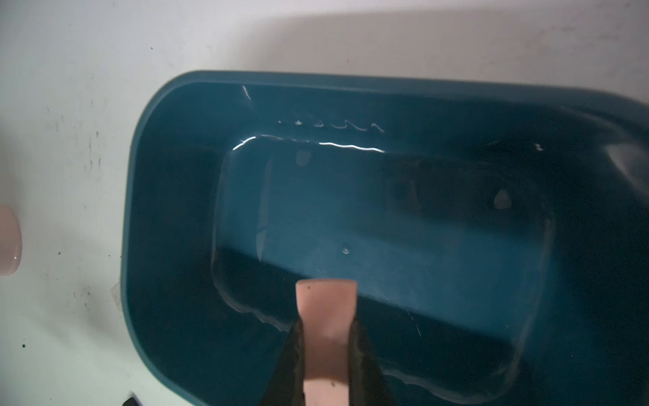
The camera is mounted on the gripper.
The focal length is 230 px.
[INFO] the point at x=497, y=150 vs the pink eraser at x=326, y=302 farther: point at x=497, y=150
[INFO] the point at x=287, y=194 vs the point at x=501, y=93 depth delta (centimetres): 9
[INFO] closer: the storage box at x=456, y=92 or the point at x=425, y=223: storage box at x=456, y=92
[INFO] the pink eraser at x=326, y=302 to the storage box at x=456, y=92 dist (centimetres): 8
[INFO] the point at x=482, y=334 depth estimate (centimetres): 13
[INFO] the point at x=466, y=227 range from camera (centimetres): 13
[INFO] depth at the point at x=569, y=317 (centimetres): 11
